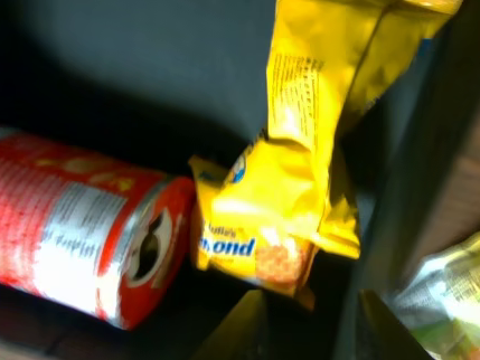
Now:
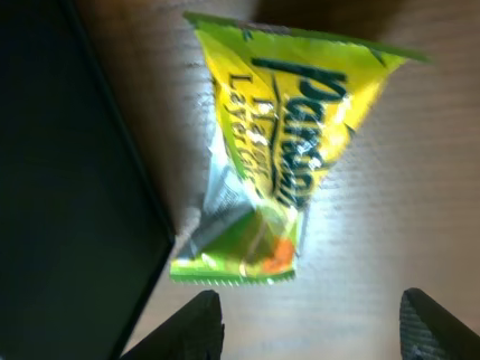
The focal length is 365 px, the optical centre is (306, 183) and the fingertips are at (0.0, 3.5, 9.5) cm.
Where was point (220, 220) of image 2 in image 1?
[412, 316]
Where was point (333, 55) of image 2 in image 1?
out of view
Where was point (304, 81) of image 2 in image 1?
out of view
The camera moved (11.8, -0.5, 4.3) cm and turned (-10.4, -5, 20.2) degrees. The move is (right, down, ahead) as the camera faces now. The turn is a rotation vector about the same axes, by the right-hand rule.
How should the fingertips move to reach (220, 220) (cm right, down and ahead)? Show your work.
In image 1: (412, 316)
Lens distortion: small
Corrected for the turn = (412, 316) rotated by (10.4, 5, -20.2) degrees = (470, 200)
Disparity in x = 470 - 220 = 250 px
Pixels from centre = 470 - 306 = 164 px
Depth = (focal length * move right - pixels from centre * move ahead) / disparity = (365 * 11.8 - 164 * 4.3) / 250 = (4307 - 705.2) / 250 = 3601.8 / 250 = 14.4 cm
Right of the camera = (x - centre x) * depth / focal length = (220 - 306) * 14.4 / 365 = -3.4 cm
Down from the camera = (y - centre y) * depth / focal length = (220 - 183) * 14.4 / 365 = 1.5 cm
From the fingertips = (right, down, depth) - fingertips = (-3.4, 1.5, 14.4) - (0.0, 3.5, 9.5) = (-3.4, -2.0, 4.9) cm
Would the fingertips close on that exact spot? no
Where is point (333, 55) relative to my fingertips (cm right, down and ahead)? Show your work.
In image 1: out of view, so can't triangulate
Depth by eye ≈ 8.6 cm
Right of the camera = (x - centre x) * depth / focal length = (333 - 306) * 8.6 / 365 = 0.6 cm
Down from the camera = (y - centre y) * depth / focal length = (55 - 183) * 8.6 / 365 = -3.0 cm
From the fingertips = (right, down, depth) - fingertips = (0.6, -3.0, 8.6) - (0.0, 3.5, 9.5) = (0.6, -6.5, -0.9) cm
Would the fingertips close on that exact spot? no
